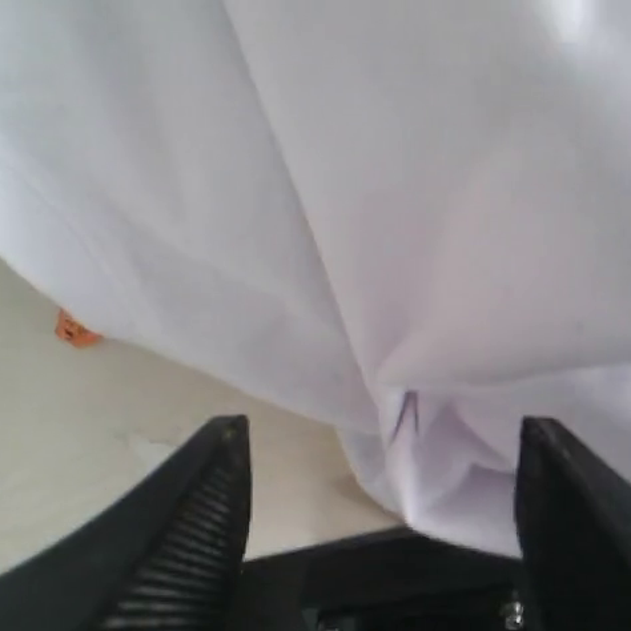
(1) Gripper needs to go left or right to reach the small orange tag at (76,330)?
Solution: left
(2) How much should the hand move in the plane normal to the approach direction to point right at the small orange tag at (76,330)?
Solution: left by 11.5 centimeters and down by 2.9 centimeters
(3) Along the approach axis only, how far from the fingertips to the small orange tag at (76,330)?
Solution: roughly 12.4 centimeters
